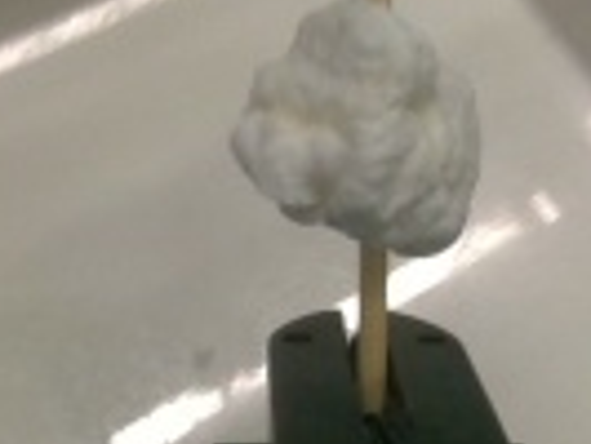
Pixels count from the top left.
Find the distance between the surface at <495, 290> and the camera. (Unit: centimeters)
15.6 cm

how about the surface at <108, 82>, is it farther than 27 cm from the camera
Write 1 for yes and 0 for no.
0

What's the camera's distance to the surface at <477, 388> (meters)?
0.091 m

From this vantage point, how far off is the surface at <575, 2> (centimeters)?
17.5 cm

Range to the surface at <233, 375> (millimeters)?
142 mm

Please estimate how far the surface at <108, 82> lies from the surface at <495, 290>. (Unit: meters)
0.071 m

